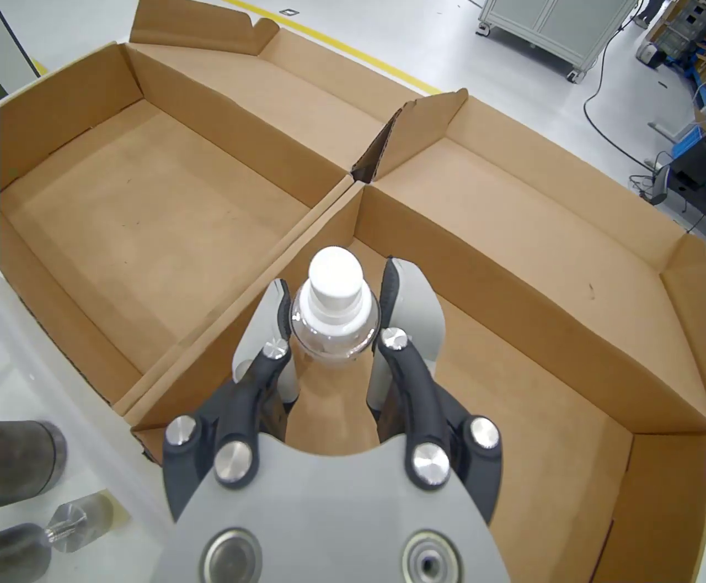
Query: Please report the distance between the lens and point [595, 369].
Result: 18.6 centimeters
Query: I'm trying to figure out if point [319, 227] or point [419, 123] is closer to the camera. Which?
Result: Point [319, 227]
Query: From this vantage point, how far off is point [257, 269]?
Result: 16.6 centimeters
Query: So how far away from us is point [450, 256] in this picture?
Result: 20.1 centimeters
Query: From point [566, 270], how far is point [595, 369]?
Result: 7.9 centimeters
